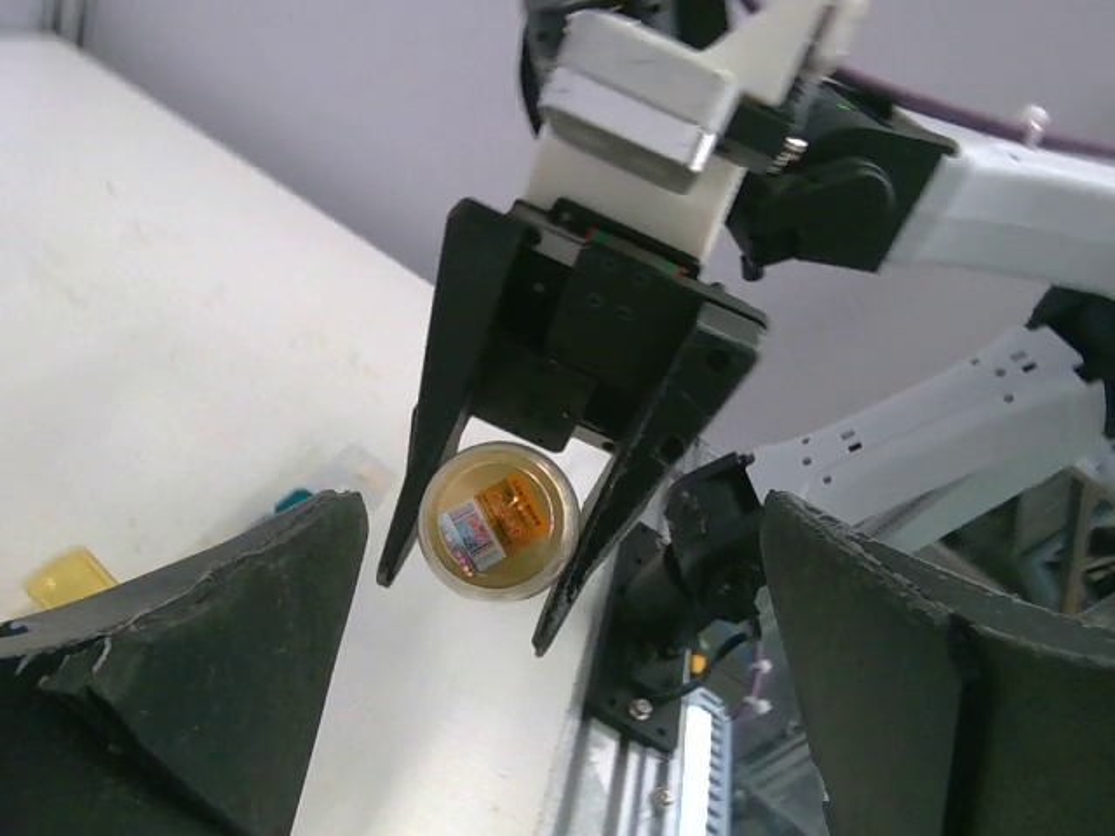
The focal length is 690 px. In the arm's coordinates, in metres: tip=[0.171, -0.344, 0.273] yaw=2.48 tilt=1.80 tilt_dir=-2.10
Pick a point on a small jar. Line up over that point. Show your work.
Small jar: pixel (500, 512)
Going straight down, the gripper lands: below the picture
Offset right in the picture ≈ -0.003 m
Offset up in the picture ≈ 0.020 m
Picture right, in the arm's axes = (cos(yaw), sin(yaw)) = (cos(2.48), sin(2.48)) = (-0.789, 0.614)
Picture up, in the arm's axes = (-sin(yaw), cos(yaw)) = (-0.614, -0.789)
Move = offset right × picture right + offset up × picture up = -0.003 × (-0.789, 0.614) + 0.020 × (-0.614, -0.789) = (-0.010, -0.018) m
Target = tip + move = (0.171, -0.344) + (-0.010, -0.018) = (0.161, -0.362) m
Distance to move = √((-0.010)² + (-0.018)²) = 0.021 m
Lined up to begin with (within 0.02 m)? 0.021 ≥ 0.02, so no
